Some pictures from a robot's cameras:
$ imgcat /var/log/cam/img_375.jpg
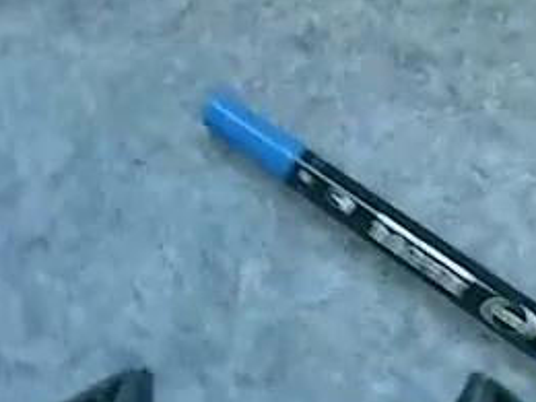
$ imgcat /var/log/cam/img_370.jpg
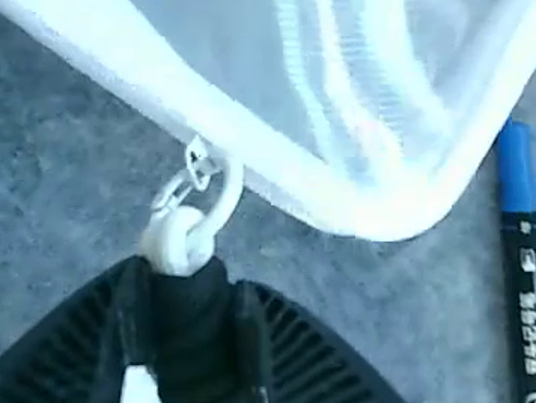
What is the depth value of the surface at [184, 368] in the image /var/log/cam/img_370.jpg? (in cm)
12.2

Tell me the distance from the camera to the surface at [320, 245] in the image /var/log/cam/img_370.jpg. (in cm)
19.7

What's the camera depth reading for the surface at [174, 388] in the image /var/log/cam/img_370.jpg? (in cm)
12.3

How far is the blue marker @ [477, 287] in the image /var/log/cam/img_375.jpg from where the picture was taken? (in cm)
21.0

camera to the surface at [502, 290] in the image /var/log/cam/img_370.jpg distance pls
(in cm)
20.9

